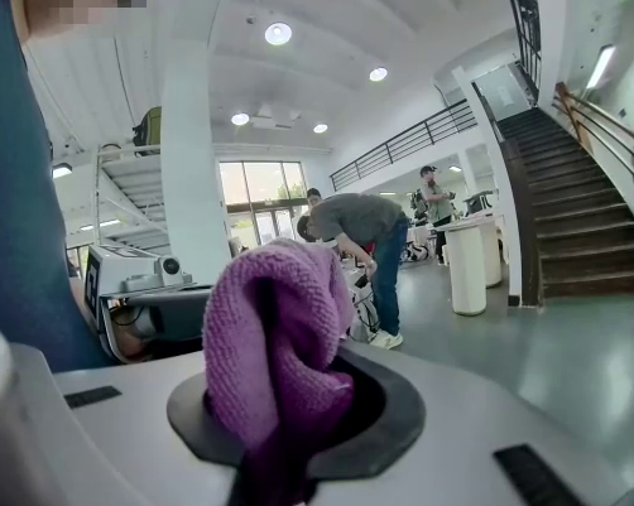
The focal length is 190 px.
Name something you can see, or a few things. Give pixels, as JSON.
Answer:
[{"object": "cloth", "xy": [275, 337]}]

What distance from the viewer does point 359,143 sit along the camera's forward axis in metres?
6.348

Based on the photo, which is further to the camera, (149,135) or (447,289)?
(447,289)

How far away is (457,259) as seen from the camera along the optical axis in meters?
1.395

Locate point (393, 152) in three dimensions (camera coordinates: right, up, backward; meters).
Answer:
(2.541, 3.285, -5.605)

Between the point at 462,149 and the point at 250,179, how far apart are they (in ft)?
22.093

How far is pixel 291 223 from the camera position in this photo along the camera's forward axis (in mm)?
7208

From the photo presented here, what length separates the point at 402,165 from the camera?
5.573m

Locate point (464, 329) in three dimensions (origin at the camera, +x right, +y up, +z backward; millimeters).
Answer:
(1135, -595, -1227)

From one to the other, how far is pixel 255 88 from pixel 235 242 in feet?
15.432

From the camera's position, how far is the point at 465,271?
4.443 feet

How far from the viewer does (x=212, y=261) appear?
31.15 inches

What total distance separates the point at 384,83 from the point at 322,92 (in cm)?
194.3

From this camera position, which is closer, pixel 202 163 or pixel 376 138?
pixel 202 163

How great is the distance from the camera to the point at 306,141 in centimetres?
682.1

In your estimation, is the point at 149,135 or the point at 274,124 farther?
the point at 274,124

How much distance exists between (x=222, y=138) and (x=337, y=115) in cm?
403.8

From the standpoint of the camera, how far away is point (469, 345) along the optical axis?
104.3cm
